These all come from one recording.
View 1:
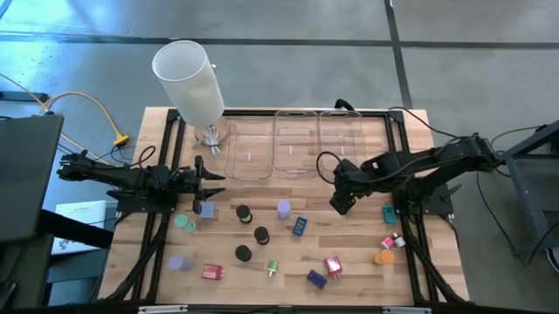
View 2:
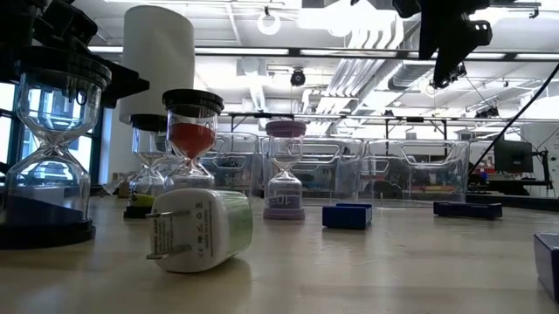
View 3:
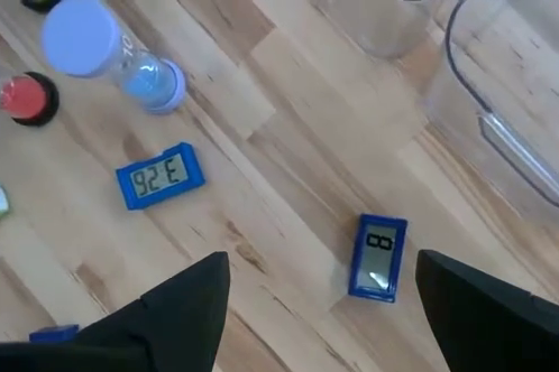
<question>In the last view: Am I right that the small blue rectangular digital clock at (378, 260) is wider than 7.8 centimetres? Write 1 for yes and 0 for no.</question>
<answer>0</answer>
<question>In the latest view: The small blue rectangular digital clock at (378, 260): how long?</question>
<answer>roughly 6.1 centimetres</answer>
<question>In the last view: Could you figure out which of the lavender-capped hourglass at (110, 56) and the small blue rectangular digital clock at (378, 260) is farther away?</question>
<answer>the small blue rectangular digital clock</answer>
